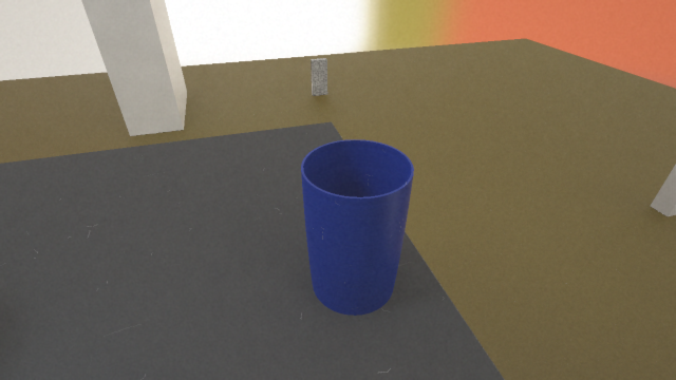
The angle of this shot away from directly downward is 55°.
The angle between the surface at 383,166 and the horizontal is 90°.
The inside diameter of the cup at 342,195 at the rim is 0.096 metres.
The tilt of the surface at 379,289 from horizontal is 87°.
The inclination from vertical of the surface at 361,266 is 2°.
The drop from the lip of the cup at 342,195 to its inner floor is 0.147 metres.
